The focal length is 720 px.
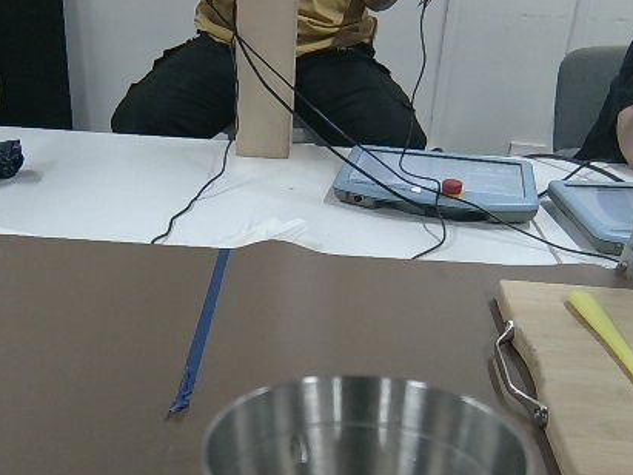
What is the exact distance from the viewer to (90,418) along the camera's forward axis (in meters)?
0.431

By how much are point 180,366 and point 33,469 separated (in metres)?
0.126

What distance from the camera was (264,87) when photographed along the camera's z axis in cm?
120.3

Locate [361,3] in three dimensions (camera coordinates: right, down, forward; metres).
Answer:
(0.097, -0.511, 1.617)

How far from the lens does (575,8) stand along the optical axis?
2.424 meters

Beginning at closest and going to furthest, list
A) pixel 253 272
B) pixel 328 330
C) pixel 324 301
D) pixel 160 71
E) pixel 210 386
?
pixel 210 386 → pixel 328 330 → pixel 324 301 → pixel 253 272 → pixel 160 71

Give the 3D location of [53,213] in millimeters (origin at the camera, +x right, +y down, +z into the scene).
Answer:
(-360, -33, 974)

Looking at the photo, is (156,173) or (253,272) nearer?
(253,272)

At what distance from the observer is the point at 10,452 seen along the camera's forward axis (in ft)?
1.305

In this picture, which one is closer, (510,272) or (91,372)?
(91,372)

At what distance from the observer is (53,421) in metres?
0.425

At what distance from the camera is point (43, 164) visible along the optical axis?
45.18 inches

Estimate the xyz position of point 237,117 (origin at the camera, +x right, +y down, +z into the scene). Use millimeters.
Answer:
(-133, -201, 1226)

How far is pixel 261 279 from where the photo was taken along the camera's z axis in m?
0.610

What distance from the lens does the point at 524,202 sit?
1.039 meters

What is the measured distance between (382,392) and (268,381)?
0.234 m

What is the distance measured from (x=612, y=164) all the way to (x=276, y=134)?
0.609 metres

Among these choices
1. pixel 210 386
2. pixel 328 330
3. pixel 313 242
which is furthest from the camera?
pixel 313 242

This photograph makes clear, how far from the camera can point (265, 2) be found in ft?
3.801

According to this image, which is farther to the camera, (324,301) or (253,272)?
(253,272)

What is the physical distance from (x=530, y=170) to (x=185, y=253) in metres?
0.700

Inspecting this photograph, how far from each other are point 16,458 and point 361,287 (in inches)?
12.27

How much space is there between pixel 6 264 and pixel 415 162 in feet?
2.348
